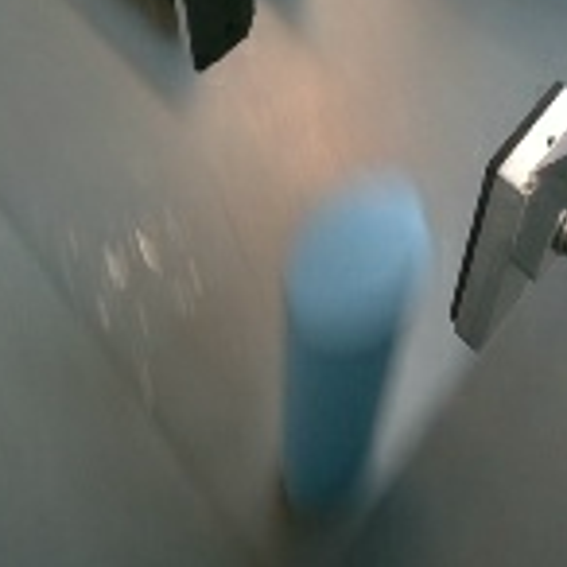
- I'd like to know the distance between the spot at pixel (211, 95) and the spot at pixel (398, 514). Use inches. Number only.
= 7.7
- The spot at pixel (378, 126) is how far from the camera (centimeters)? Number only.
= 31.5
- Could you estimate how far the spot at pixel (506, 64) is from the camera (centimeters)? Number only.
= 33.6
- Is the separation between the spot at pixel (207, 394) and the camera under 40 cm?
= yes
